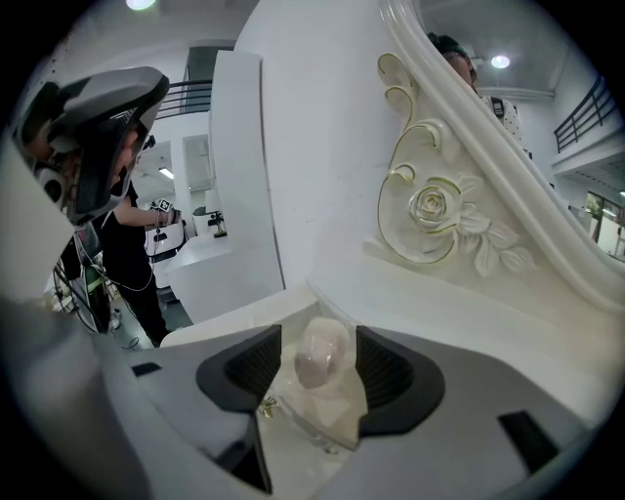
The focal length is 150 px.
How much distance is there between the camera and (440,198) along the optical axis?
129 millimetres

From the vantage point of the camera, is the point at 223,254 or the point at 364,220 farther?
the point at 223,254

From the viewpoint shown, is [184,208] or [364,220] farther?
[184,208]

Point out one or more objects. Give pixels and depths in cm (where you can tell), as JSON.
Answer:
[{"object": "pale pink egg-shaped makeup sponge", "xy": [320, 354]}, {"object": "clear box", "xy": [312, 419]}, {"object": "rose carving", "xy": [434, 210], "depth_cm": 13.6}]

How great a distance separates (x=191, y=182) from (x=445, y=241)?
406.9 cm

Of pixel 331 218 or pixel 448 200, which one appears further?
pixel 331 218

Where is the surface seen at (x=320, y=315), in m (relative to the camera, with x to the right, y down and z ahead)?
(0.007, 0.094, 0.210)

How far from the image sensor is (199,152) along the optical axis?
241.0 centimetres

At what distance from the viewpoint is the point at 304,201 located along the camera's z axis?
47.6 cm

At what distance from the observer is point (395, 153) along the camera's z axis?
0.164 m

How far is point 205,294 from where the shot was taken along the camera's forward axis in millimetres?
678

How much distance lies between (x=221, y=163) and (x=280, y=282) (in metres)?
0.749

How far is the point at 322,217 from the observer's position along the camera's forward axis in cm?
41.6

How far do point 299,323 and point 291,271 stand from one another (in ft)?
1.887

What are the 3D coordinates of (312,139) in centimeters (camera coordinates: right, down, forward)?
(-1.1, -31.4, 35.0)

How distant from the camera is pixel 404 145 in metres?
0.149

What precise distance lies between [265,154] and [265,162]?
0.137ft

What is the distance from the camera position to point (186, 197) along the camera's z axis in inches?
77.14
